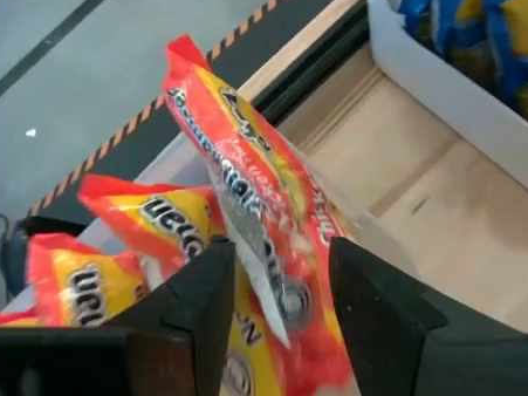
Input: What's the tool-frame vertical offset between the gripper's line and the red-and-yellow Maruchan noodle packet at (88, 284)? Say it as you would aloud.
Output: Down forty millimetres.
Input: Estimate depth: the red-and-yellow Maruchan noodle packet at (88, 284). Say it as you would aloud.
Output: One hundred sixty-four millimetres.
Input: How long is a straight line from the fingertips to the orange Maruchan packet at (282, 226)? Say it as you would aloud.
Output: Thirty-five millimetres.
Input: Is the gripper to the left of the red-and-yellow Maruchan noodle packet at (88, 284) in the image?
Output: No.
